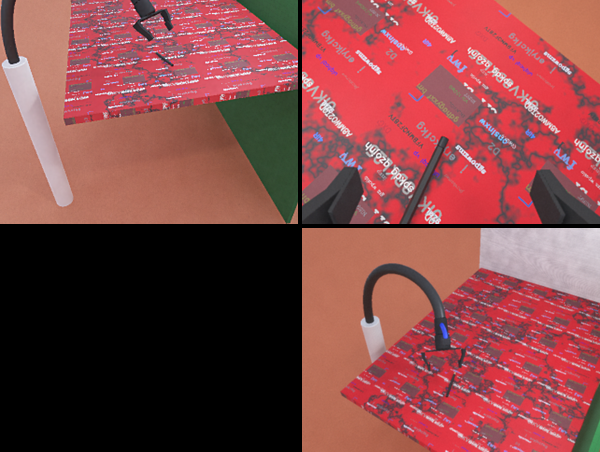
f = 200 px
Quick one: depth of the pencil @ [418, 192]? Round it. Its depth is about 8 in.
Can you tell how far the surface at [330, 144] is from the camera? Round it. I'd estimate 9 in.
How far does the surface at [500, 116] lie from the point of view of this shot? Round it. Roughly 10 in from the viewpoint.
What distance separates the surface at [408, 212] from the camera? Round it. The camera is 8 in from the surface at [408, 212].
